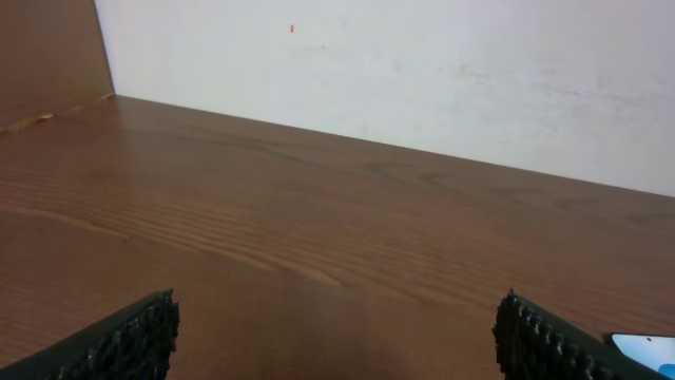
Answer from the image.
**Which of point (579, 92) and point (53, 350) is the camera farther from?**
point (579, 92)

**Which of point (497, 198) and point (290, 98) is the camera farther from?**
point (290, 98)

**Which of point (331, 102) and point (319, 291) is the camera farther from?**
point (331, 102)

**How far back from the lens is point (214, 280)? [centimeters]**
30.9 centimeters

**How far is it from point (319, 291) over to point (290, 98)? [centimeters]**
39.5 centimeters

